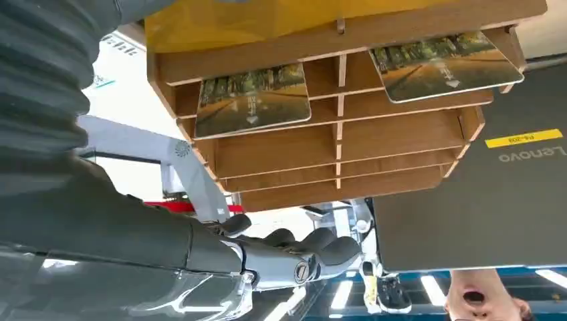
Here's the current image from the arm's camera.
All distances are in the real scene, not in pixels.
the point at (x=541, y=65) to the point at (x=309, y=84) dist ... 38 cm
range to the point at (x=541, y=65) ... 37 cm
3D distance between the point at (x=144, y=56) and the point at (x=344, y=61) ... 14 cm
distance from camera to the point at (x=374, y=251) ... 184 cm
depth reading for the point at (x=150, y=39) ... 16 cm
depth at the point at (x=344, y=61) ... 16 cm
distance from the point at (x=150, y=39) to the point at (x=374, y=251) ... 191 cm
